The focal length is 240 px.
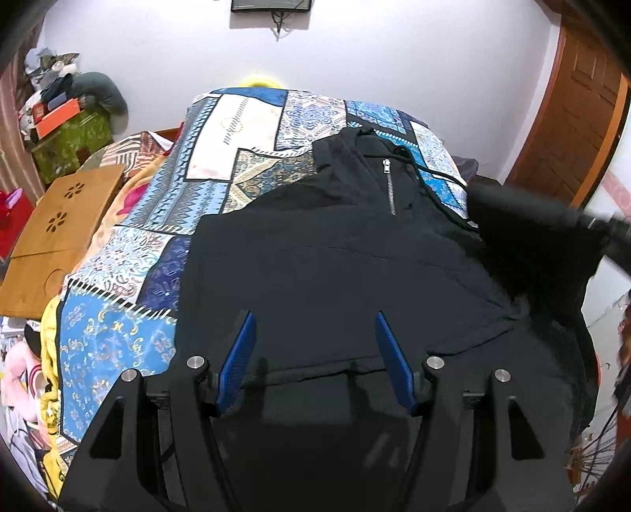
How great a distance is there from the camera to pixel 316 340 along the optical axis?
0.194 meters

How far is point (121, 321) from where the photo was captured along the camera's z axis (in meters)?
0.187

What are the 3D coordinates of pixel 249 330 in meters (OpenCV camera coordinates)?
(-0.030, 0.035, 0.103)

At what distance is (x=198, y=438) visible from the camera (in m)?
0.043

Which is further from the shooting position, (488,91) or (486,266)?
(488,91)

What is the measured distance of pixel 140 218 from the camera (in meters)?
0.317

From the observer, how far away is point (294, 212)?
0.997 ft

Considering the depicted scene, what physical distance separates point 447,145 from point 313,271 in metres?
1.794

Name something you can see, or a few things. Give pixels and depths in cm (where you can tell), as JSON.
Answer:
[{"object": "raised dark sleeve", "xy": [525, 221]}, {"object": "patchwork bedspread", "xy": [221, 158], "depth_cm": 40.9}, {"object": "wooden lap table", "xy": [59, 232]}, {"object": "green cabinet", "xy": [71, 138]}, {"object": "wooden door", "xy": [580, 102]}, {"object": "black hoodie", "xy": [335, 272], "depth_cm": 24.5}]

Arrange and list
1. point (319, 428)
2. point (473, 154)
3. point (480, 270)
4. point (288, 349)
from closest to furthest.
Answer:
point (319, 428)
point (288, 349)
point (480, 270)
point (473, 154)

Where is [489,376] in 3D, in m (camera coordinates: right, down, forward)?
(0.063, 0.045, 0.063)

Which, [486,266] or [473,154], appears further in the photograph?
[473,154]

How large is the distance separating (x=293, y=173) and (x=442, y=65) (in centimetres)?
144.8

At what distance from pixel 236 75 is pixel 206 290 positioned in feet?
4.351

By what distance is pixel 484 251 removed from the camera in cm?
31.5

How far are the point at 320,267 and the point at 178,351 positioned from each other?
0.166 meters

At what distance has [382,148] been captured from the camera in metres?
0.378

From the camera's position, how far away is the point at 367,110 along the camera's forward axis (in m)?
0.601
